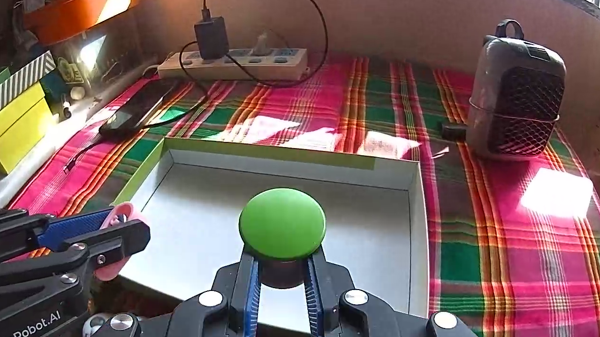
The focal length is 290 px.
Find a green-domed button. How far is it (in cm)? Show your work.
Location: (281, 223)
Edge pixels: (239, 224), (325, 224)
Span in the image = 325 - 239 = 86 px
Actual span ≈ 3.3 cm
Distance from the camera = focal length * actual span / span in the image = 290 * 3.3 / 86 = 11.1 cm
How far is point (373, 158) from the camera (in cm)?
23.0
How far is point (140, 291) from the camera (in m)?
0.179
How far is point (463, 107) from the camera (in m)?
0.345
